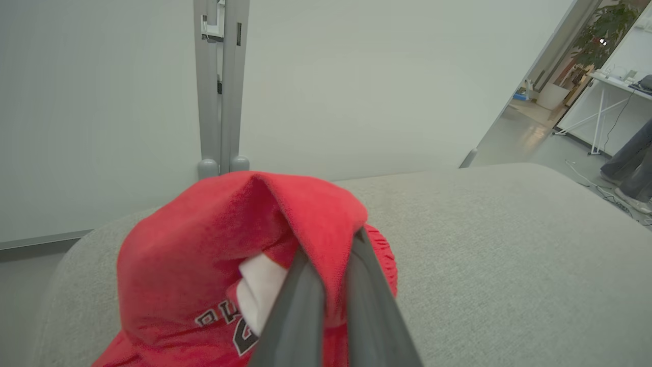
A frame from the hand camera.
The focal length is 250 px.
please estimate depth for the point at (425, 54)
59.6 cm.
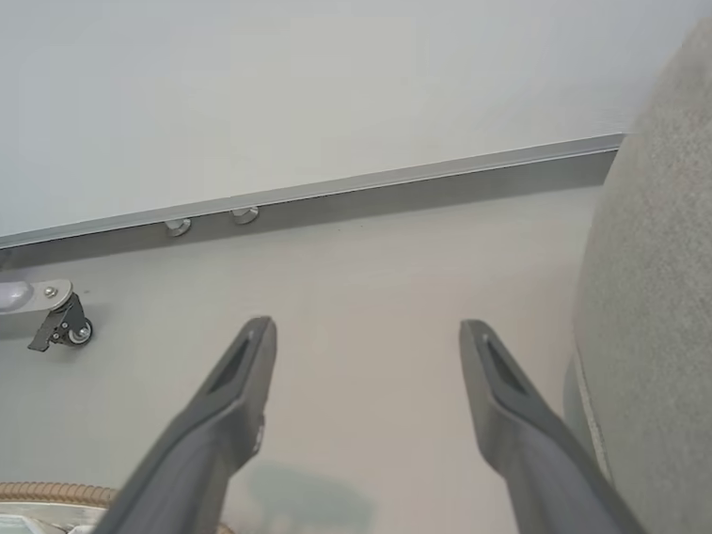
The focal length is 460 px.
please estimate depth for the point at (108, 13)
42.0 cm.
